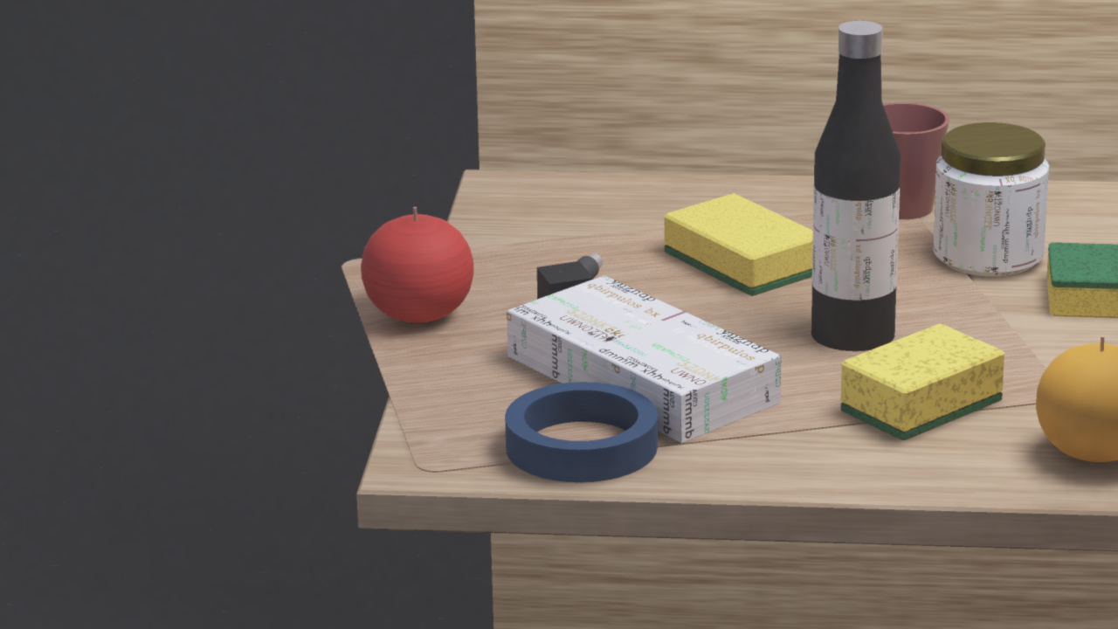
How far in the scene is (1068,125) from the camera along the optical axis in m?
2.588

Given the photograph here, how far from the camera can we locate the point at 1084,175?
2.606 metres

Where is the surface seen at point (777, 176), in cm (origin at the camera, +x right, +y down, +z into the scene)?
(17.7, -11.1, 243.8)

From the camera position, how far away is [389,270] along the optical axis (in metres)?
2.147

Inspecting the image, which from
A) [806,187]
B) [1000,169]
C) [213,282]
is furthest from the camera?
[213,282]

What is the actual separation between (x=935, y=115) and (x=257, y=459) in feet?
5.130

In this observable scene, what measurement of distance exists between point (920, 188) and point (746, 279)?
198 mm

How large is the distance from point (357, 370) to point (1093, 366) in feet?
6.914

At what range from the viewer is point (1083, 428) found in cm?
193.4

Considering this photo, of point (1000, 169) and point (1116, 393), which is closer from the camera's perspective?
point (1116, 393)

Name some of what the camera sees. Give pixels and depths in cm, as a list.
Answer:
- bottle [856, 204]: 208.4 cm

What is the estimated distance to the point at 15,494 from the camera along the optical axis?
365.3 centimetres

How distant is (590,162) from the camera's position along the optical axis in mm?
2644

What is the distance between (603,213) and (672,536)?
485 mm

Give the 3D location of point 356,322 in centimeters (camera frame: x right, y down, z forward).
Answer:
(-27.5, 1.1, 409.4)

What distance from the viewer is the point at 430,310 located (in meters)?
2.158

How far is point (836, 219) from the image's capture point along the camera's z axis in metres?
2.093

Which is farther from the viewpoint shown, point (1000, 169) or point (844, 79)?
point (1000, 169)
